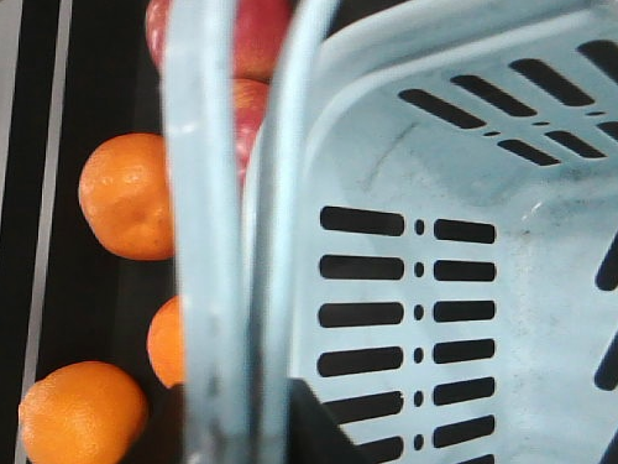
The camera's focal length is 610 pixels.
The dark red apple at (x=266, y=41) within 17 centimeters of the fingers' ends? no
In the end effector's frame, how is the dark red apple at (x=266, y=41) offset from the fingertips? right by 2.0 centimeters, then up by 6.3 centimeters, then forward by 28.8 centimeters
